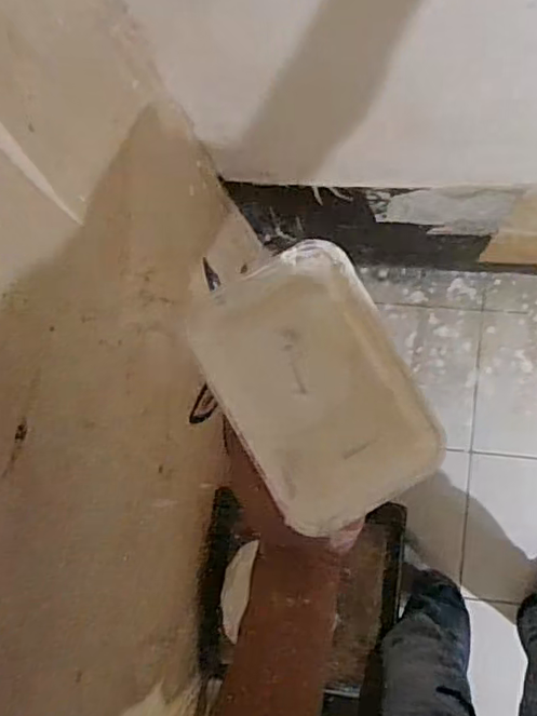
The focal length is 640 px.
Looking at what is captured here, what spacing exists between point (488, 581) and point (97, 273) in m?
1.024

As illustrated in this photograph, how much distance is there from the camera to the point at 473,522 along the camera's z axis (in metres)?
1.256

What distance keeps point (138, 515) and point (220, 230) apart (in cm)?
42.9

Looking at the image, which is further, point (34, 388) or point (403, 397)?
point (34, 388)

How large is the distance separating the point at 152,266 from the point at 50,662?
0.384m

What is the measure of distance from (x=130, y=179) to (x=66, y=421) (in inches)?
9.29

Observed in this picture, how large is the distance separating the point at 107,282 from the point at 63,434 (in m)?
0.143

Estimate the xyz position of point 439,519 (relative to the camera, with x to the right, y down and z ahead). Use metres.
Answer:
(0.345, 0.327, 1.266)

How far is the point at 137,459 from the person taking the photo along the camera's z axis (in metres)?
0.690

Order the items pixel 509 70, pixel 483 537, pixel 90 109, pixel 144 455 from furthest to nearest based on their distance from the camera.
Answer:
1. pixel 483 537
2. pixel 144 455
3. pixel 509 70
4. pixel 90 109

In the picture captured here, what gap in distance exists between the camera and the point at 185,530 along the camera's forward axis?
829mm

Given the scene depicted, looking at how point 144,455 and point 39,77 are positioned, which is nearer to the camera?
point 39,77

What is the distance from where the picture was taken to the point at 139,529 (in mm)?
713

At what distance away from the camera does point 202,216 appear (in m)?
0.845

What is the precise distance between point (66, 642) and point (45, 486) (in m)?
0.156

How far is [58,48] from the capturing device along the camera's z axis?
486mm

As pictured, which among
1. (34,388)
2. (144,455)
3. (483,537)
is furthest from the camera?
(483,537)

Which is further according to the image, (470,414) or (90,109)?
(470,414)

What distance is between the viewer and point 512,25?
1.748 ft

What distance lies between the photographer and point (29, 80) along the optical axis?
452 mm

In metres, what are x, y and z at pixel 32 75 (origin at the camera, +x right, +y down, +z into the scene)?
(-0.158, -0.190, 0.455)

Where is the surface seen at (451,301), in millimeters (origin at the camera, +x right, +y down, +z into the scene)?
(376, -115, 1305)

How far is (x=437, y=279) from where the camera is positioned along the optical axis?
1.314m
